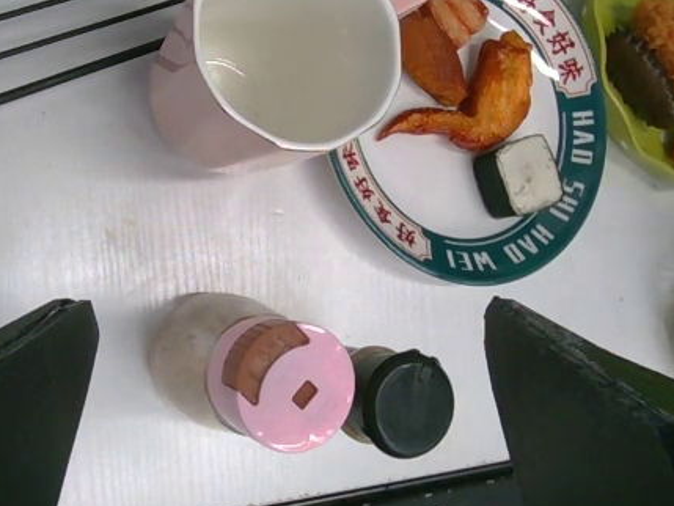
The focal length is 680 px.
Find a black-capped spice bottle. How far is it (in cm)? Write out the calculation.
Pixel: (402, 401)
Edge pixels: (394, 458), (405, 351)
Apparent size = √((405 − 394)² + (458 − 351)²) = 108 px
True size ≈ 4.0 cm
Depth = focal length × true size / apparent size = 680 × 4.0 / 108 = 25.2 cm
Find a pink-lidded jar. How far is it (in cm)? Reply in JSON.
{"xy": [271, 384], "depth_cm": 23.7}
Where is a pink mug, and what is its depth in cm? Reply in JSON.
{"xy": [278, 43], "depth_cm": 30.5}
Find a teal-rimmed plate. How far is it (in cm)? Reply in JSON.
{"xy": [467, 187], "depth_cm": 39.9}
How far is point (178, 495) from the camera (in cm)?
33.0
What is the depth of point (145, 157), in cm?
33.2
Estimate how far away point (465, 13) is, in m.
0.393
